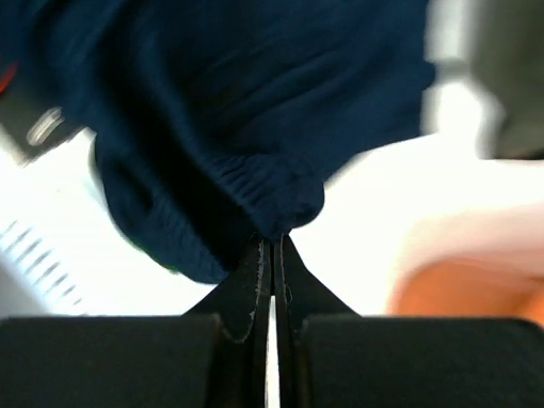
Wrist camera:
the surface at column 176, row 49 compared to the surface at column 379, row 174, nearer	the surface at column 176, row 49
range to the surface at column 425, row 105	15.4 inches
the surface at column 260, row 80 depth (from camera)	13.5 inches
